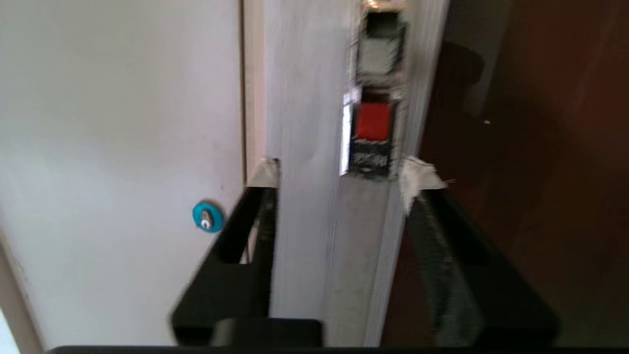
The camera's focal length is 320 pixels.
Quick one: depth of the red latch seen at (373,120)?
approx. 140mm
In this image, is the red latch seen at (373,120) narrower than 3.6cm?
yep
